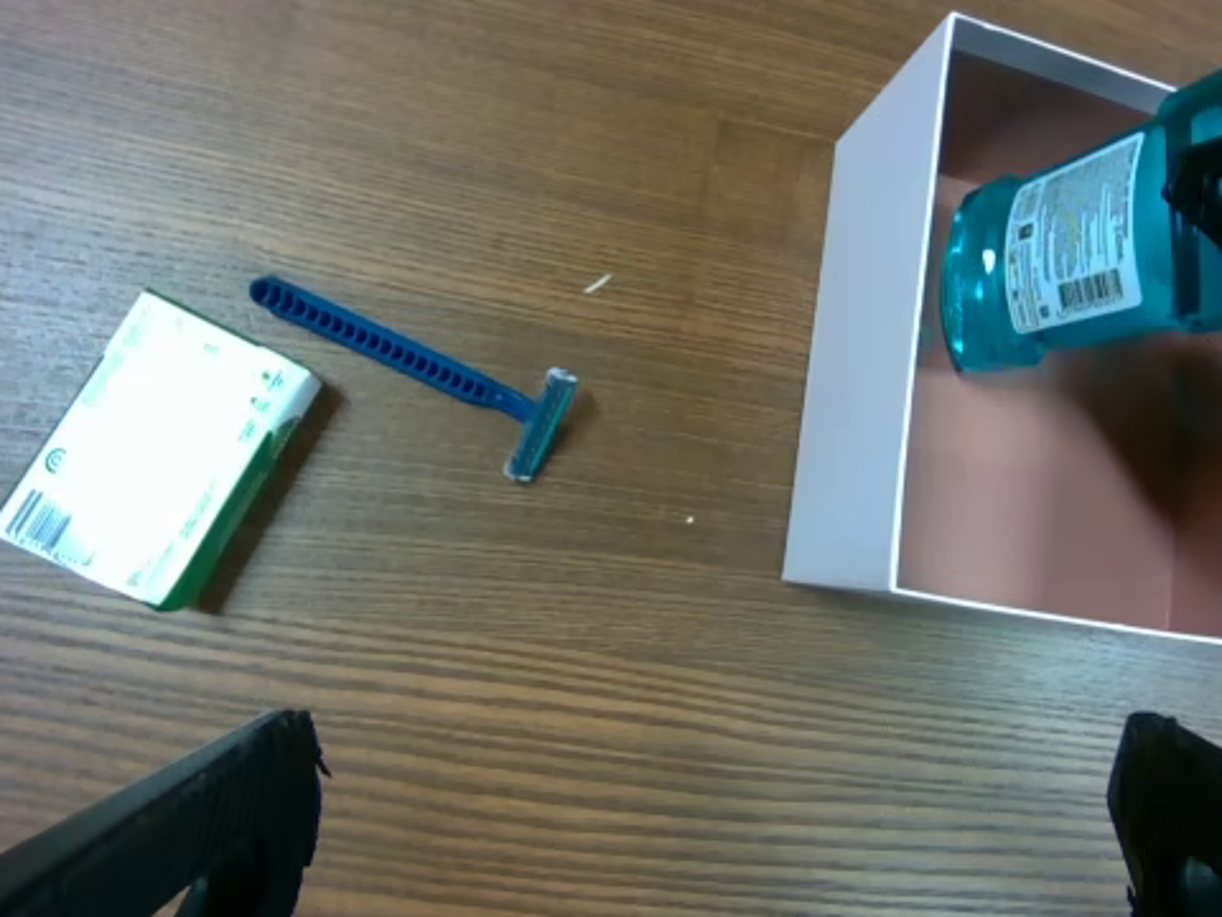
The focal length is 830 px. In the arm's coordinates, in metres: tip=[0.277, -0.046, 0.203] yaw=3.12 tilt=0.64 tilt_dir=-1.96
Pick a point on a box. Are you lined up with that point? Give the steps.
Box: pixel (148, 469)
Where the gripper would land if it went straight down: (562, 626)
Offset right in the picture ≈ -0.130 m
Offset up in the picture ≈ 0.050 m
Picture right, in the arm's axes = (cos(yaw), sin(yaw)) = (cos(3.12), sin(3.12)) = (-1.000, 0.022)
Picture up, in the arm's axes = (-sin(yaw), cos(yaw)) = (-0.022, -1.000)
Move = offset right * picture right + offset up * picture up = -0.130 * (-1.000, 0.022) + 0.050 * (-0.022, -1.000) = (0.129, -0.053) m
New position = tip + move = (0.277, -0.046) + (0.129, -0.053) = (0.406, -0.099) m
Distance to move = sqrt(0.129^2 + (-0.053)^2) = 0.139 m
Lined up (within 0.02 m)? 0.139 >= 0.02, so no
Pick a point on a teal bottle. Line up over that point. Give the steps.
Teal bottle: pixel (1078, 271)
Where the gripper would land if it went straight down: (562, 626)
Offset right in the picture ≈ 0.158 m
Offset up in the picture ≈ 0.120 m
Picture right, in the arm's axes = (cos(yaw), sin(yaw)) = (cos(3.12), sin(3.12)) = (-1.000, 0.022)
Picture up, in the arm's axes = (-sin(yaw), cos(yaw)) = (-0.022, -1.000)
Move = offset right * picture right + offset up * picture up = 0.158 * (-1.000, 0.022) + 0.120 * (-0.022, -1.000) = (-0.161, -0.117) m
New position = tip + move = (0.277, -0.046) + (-0.161, -0.117) = (0.116, -0.163) m
Distance to move = sqrt((-0.161)^2 + (-0.117)^2) = 0.199 m
Lined up before the move (within 0.02 m)? 0.199 >= 0.02, so no
